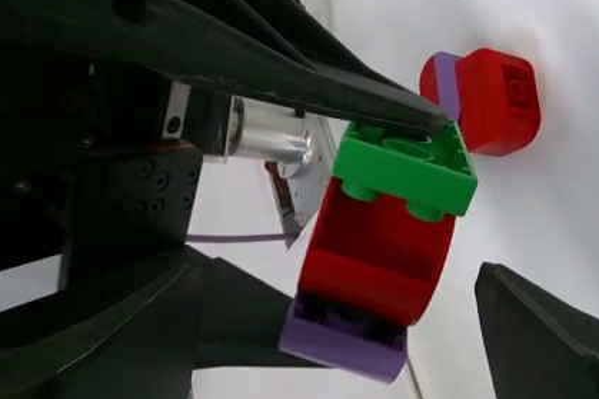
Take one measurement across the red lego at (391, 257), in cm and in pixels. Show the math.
Physical span ≈ 3.1 cm
Edges: (313, 233), (440, 273)
Span in pixels = √((440 − 313)² + (273 − 233)²) = 133 px
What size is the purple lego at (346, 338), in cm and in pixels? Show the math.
Physical span ≈ 3.1 cm
Edges: (287, 321), (406, 356)
Span in pixels = √((406 − 287)² + (356 − 321)²) = 124 px
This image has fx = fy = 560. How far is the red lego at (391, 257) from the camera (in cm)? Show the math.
Depth = focal length × physical span ÷ span in pixels = 560 × 3.1 ÷ 133 = 13.1 cm
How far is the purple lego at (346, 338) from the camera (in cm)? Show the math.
Depth = focal length × physical span ÷ span in pixels = 560 × 3.1 ÷ 124 = 14.0 cm
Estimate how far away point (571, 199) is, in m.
0.329
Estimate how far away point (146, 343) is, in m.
0.103
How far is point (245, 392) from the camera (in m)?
0.694
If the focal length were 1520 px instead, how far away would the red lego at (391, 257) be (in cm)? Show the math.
Depth = focal length × physical span ÷ span in pixels = 1520 × 3.1 ÷ 133 = 35.4 cm
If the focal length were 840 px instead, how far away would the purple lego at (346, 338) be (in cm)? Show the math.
Depth = focal length × physical span ÷ span in pixels = 840 × 3.1 ÷ 124 = 21.0 cm
